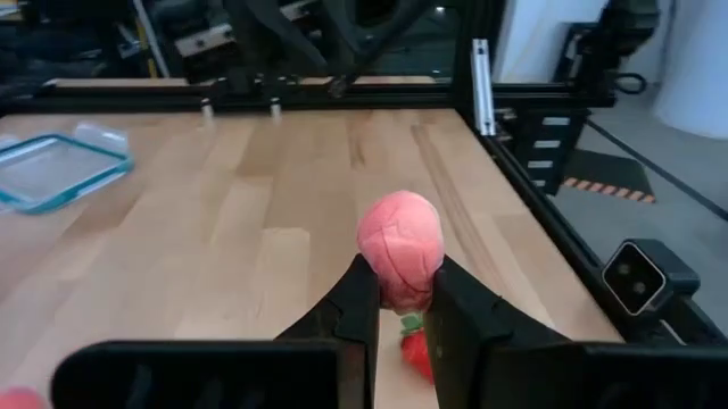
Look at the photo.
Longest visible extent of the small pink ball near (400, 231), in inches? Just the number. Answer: 1.3
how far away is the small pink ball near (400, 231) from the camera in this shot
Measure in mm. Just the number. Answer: 95
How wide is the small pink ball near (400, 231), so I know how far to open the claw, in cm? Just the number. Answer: 2.0
